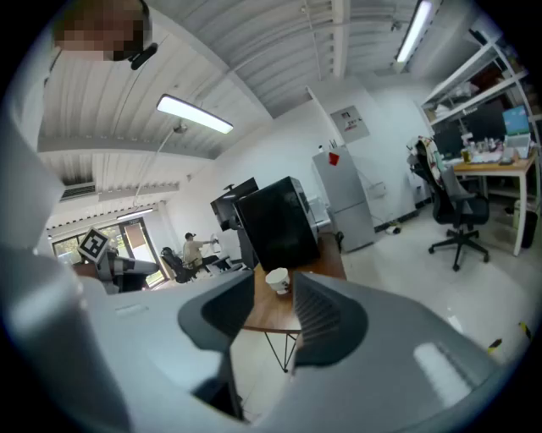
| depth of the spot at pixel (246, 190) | 2.3 m. |
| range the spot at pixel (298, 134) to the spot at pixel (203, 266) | 3.4 m. |
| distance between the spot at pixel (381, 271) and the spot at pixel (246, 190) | 2.3 m. |
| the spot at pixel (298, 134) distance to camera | 2.1 m. |
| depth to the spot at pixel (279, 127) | 2.2 m. |
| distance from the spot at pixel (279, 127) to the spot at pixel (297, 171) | 1.0 m. |
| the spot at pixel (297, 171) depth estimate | 2.2 m. |
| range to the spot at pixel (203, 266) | 2.6 m. |
